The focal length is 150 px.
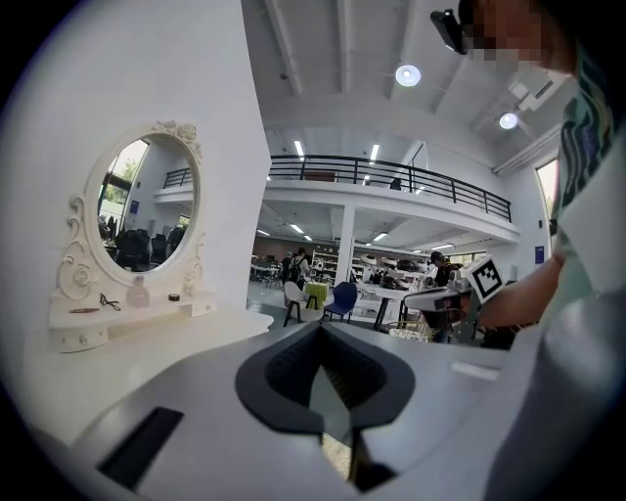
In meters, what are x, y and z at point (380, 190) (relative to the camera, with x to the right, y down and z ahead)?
(1.393, -1.252, 2.814)

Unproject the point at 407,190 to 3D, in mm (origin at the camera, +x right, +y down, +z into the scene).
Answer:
(2245, -1445, 3083)

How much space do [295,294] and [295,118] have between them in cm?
492.6

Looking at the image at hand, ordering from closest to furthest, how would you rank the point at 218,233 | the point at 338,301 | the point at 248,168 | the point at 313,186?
the point at 218,233 → the point at 248,168 → the point at 338,301 → the point at 313,186

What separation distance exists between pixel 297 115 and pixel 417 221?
4540 mm

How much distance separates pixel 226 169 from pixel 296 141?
4960 millimetres

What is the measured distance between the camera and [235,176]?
0.861 metres

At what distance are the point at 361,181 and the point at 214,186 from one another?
3389 mm

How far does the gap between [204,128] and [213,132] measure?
0.068 metres

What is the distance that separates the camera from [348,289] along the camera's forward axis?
2.486 meters

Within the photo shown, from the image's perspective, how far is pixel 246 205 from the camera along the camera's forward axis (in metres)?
1.083

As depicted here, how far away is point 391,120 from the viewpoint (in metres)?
3.119

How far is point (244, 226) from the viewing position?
3.600ft

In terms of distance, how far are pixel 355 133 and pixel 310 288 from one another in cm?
499.8

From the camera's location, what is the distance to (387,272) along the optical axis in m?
3.048

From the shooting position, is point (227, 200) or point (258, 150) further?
point (258, 150)

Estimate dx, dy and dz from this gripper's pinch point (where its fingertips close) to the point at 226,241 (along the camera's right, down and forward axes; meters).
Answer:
(-0.593, -0.113, 0.792)

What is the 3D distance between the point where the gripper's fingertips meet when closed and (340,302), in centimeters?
249.7

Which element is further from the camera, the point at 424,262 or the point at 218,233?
the point at 424,262

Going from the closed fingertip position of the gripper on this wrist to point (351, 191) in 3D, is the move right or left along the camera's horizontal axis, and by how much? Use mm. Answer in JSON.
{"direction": "right", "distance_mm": 764}

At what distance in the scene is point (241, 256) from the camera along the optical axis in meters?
1.113

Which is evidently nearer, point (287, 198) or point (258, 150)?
point (258, 150)

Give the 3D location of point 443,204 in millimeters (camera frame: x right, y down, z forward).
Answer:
(2884, -1009, 2604)

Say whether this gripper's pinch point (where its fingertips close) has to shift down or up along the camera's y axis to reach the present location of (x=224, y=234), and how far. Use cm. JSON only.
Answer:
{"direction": "up", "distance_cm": 15.6}

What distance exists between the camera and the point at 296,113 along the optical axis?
11.367 feet

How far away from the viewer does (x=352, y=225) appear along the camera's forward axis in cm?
292.0

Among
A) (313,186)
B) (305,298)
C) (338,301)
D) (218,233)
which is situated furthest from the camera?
(313,186)
